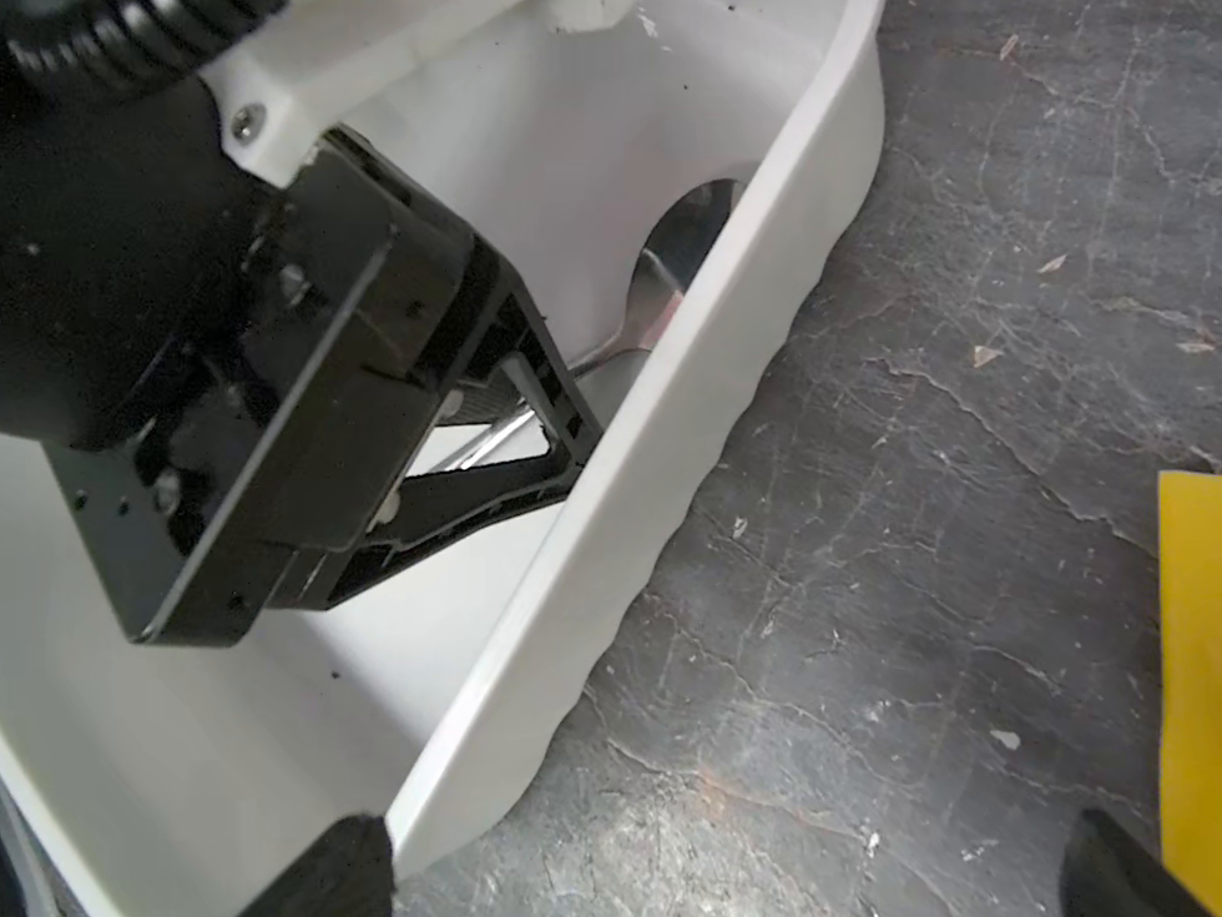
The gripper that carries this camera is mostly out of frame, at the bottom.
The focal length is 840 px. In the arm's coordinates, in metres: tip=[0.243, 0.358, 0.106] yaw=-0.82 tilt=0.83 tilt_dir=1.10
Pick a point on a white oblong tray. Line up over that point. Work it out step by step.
White oblong tray: pixel (183, 764)
Going straight down, the gripper lands at: (868, 779)
Gap right in the picture: about -0.154 m
Gap up in the picture: about 0.002 m
Picture right, in the arm's axes = (cos(yaw), sin(yaw)) = (cos(-0.82), sin(-0.82)) = (0.682, -0.731)
Picture up, in the arm's axes = (-sin(yaw), cos(yaw)) = (0.731, 0.682)
Move = gap right * picture right + gap up * picture up = -0.154 * (0.682, -0.731) + 0.002 * (0.731, 0.682) = (-0.104, 0.114) m
Target = tip + move = (0.243, 0.358) + (-0.104, 0.114) = (0.139, 0.472) m
Length of the move = sqrt((-0.104)^2 + 0.114^2) = 0.154 m
Already lined up (within 0.02 m)? 0.154 >= 0.02, so no
